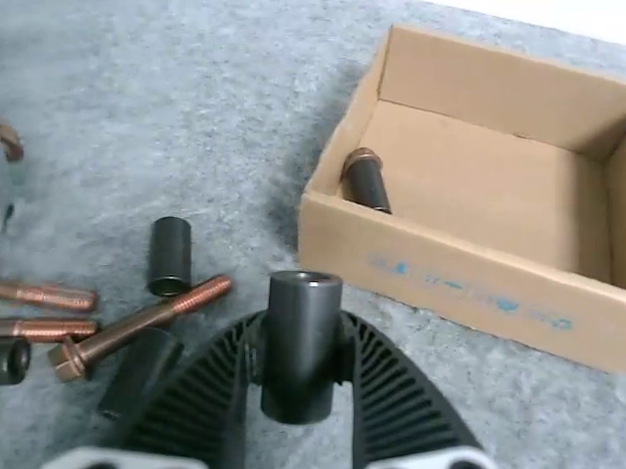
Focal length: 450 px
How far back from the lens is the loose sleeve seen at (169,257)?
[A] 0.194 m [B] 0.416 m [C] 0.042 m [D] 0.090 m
A
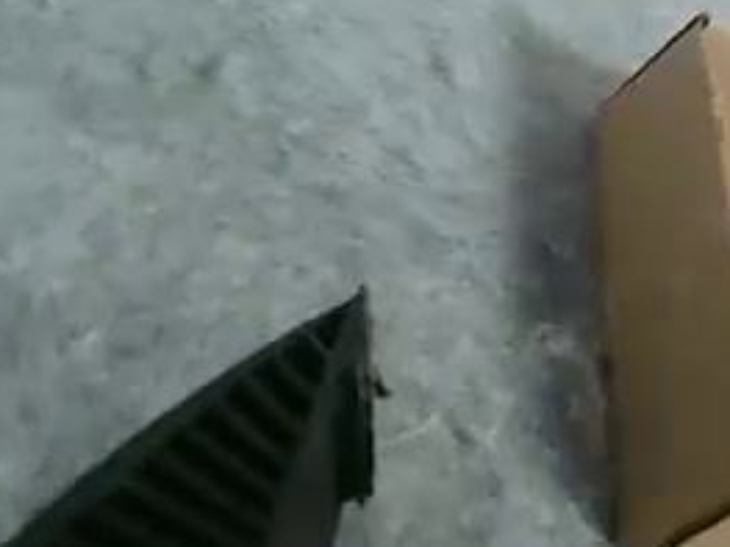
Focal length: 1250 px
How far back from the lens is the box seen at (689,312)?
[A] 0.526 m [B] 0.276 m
B
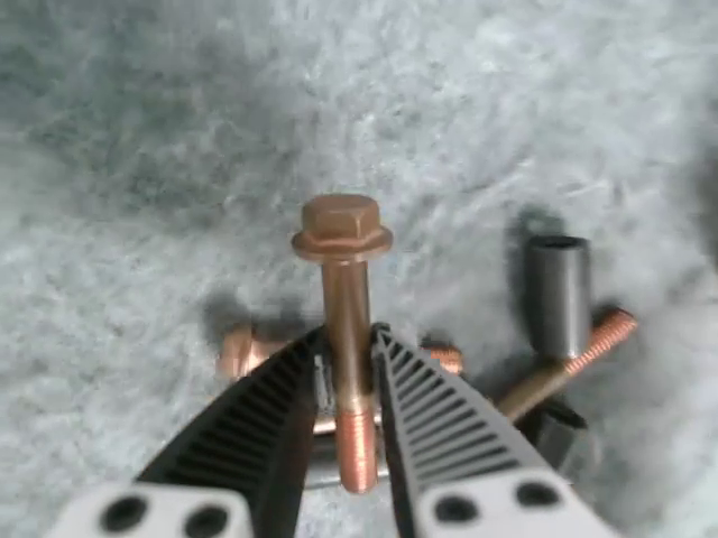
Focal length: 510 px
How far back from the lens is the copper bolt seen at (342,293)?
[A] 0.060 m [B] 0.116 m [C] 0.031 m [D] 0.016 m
B
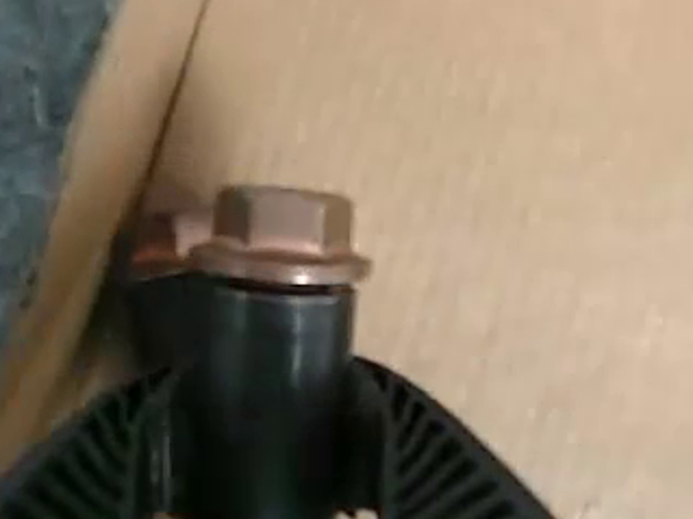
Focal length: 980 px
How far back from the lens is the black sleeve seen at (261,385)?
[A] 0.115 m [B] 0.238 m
A
